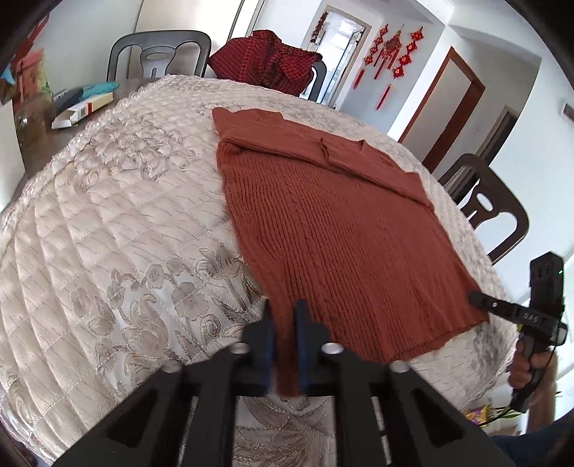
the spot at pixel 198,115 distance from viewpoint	27 cm
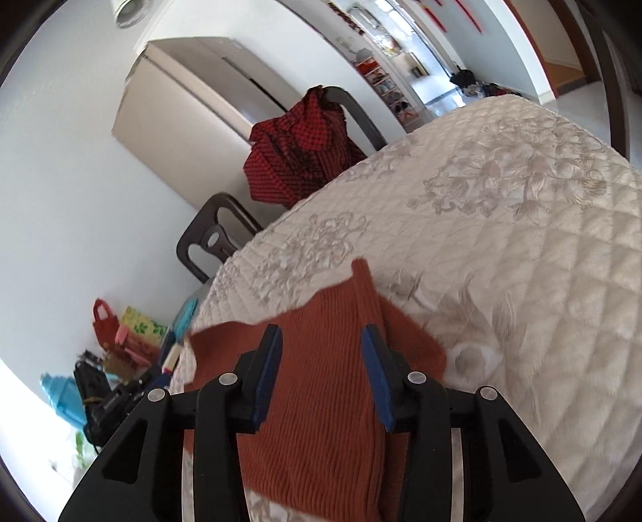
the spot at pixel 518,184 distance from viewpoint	15 cm
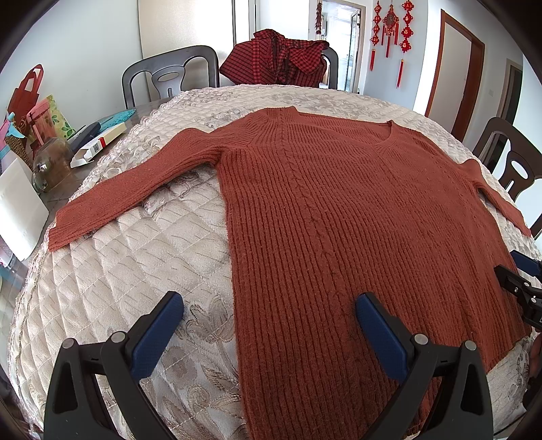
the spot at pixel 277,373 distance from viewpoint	8 cm
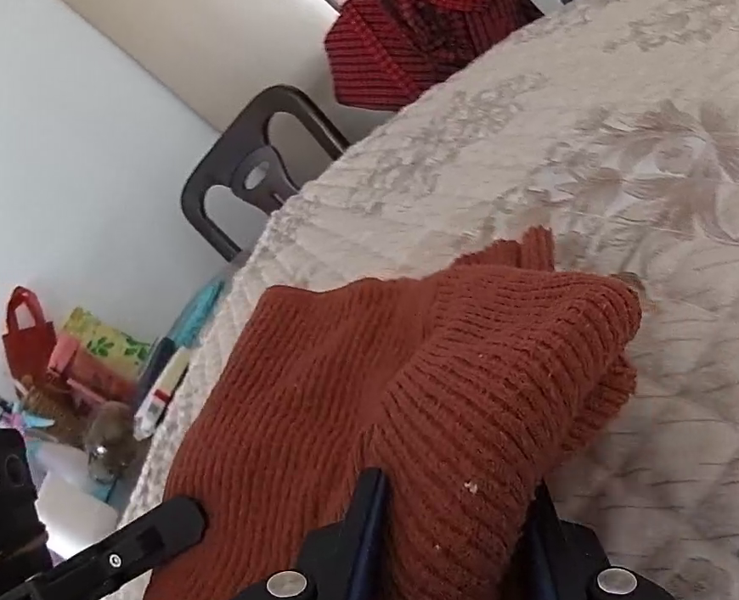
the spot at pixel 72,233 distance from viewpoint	100 cm
